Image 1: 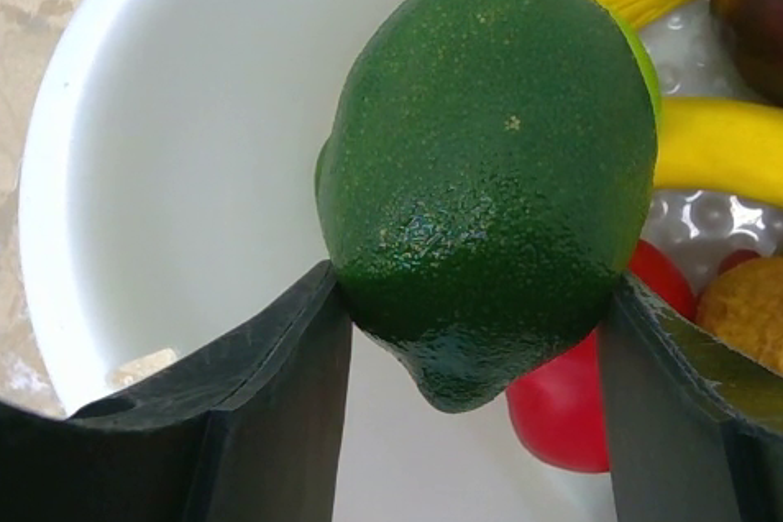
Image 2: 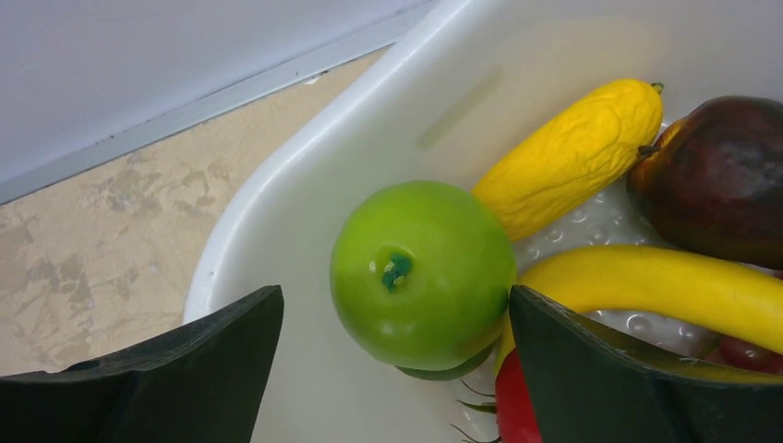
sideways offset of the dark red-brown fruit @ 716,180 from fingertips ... Right 5 inches.
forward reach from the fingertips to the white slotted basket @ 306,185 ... 1 inch.
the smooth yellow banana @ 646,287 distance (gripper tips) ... 5 inches.
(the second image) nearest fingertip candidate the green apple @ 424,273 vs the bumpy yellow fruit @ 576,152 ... The green apple.
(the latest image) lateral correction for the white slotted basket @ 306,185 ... Left.
